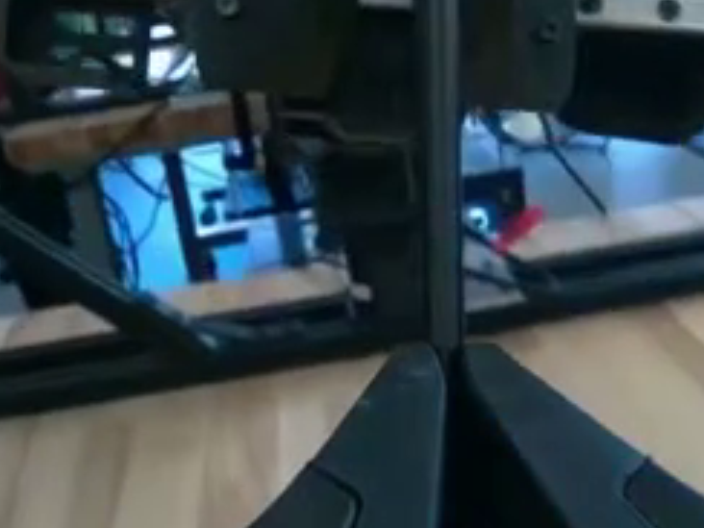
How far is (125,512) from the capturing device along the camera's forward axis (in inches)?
19.78

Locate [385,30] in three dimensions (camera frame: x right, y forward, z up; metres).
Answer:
(0.008, 0.219, 0.055)

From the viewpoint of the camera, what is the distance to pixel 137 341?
0.65 meters

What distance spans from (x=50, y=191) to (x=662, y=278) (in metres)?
1.23

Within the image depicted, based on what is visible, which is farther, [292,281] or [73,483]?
[292,281]

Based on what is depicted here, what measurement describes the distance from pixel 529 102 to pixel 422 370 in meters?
0.12

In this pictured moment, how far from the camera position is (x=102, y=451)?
56.4 centimetres

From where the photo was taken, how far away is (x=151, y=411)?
60.1 centimetres

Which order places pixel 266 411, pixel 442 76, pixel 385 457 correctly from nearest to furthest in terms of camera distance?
pixel 385 457, pixel 442 76, pixel 266 411

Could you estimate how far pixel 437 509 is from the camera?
0.07 m

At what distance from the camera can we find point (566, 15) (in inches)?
8.14

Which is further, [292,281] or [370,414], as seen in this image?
[292,281]

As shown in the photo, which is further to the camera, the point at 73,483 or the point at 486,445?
the point at 73,483

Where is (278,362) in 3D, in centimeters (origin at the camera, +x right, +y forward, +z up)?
(-4.8, 62.3, -6.4)

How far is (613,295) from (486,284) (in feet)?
0.28

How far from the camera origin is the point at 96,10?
0.21m

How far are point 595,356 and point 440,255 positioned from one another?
0.49 m

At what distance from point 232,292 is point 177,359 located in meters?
0.13

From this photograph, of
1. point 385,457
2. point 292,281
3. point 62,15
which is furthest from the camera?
point 292,281

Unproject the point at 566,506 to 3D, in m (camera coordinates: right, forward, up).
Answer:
(0.016, 0.069, -0.018)

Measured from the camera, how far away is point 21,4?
0.699 ft

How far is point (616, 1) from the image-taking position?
219 millimetres

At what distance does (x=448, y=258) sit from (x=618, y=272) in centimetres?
56.3
